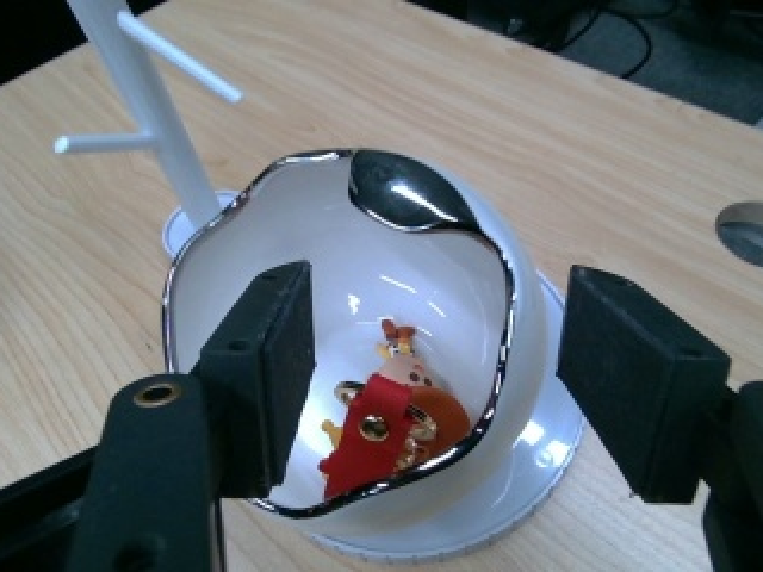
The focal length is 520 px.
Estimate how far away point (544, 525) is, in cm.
20.7
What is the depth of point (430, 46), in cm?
41.7
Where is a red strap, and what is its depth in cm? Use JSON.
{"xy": [358, 463], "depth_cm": 13.9}
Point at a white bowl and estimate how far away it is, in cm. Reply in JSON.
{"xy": [449, 280], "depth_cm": 21.1}
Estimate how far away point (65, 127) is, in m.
0.400
